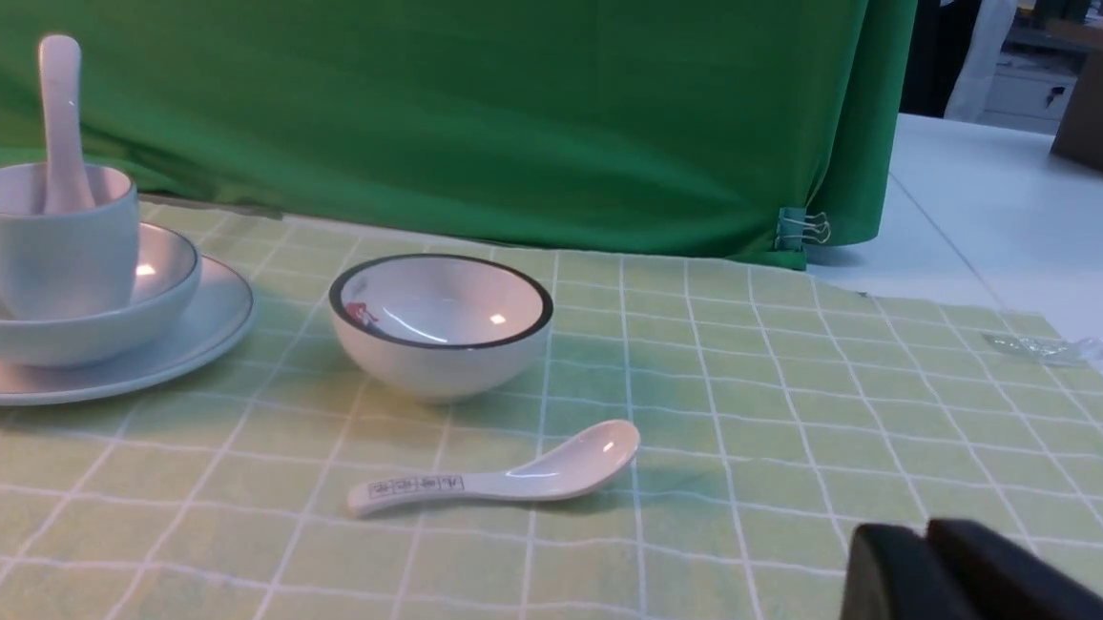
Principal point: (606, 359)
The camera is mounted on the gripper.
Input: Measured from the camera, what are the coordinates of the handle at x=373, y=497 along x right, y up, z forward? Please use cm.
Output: (-9.2, -5.5, 34.5)
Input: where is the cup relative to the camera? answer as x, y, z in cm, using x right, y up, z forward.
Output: (-24.8, 4.5, 39.3)
